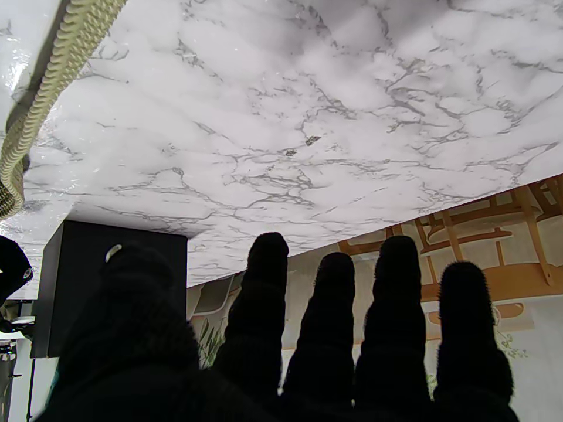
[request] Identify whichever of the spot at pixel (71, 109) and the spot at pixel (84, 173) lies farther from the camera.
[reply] the spot at pixel (84, 173)
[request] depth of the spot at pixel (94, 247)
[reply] 39 centimetres
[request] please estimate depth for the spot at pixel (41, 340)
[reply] 36 centimetres
